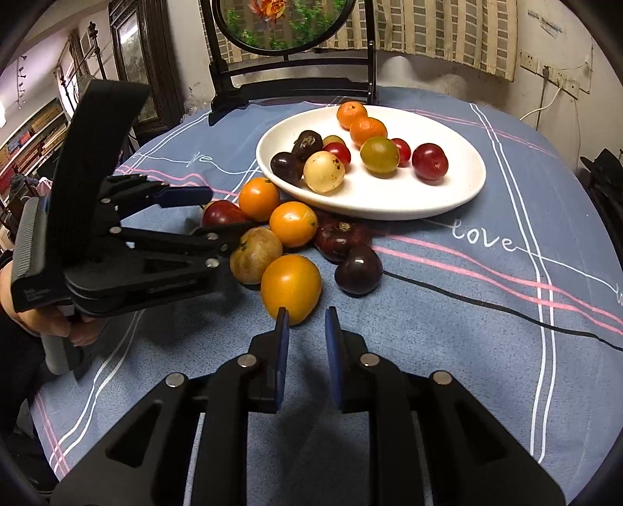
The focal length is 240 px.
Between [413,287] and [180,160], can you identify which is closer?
[413,287]

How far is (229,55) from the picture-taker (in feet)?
2.779

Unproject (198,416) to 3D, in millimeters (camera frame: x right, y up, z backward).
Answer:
(-39, -57, -63)

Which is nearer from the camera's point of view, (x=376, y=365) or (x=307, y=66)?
(x=376, y=365)

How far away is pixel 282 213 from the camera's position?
0.568ft

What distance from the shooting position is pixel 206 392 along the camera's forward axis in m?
0.066

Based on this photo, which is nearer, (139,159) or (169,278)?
(169,278)

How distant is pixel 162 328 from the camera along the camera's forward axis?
0.497 ft

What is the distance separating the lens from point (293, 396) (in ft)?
0.386

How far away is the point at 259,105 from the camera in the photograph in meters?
0.454

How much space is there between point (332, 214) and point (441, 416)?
16.1 cm

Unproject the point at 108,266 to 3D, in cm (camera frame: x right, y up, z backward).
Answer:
(-9.0, -0.5, -8.0)

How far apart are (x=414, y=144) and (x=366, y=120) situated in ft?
0.245

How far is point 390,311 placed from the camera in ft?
0.470

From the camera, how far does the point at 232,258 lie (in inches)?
6.16

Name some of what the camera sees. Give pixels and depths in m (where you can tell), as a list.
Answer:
- plate (460, 195)
- orange fruit (290, 284): 0.133 m

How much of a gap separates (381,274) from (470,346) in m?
0.077

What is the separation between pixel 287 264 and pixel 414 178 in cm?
17.0
